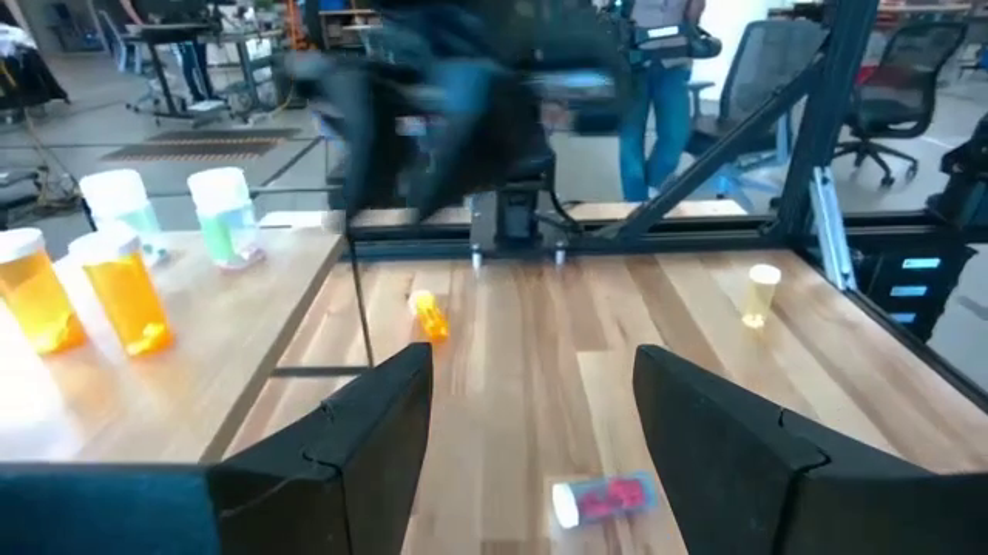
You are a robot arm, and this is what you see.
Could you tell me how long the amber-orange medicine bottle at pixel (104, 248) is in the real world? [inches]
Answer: 3 in
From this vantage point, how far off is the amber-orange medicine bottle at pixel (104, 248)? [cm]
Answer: 24 cm
